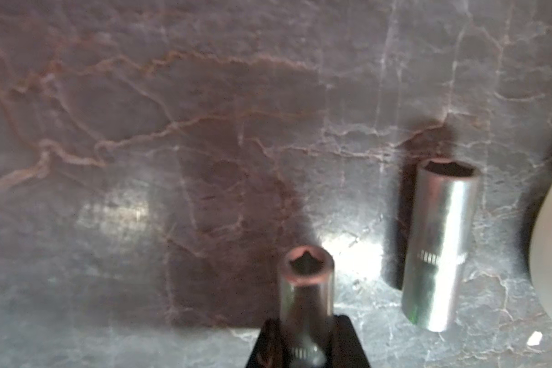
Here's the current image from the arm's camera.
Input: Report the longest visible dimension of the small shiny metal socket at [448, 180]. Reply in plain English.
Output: Around 4.9 centimeters long.
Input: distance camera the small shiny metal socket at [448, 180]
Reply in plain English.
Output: I'd say 8.1 centimeters.
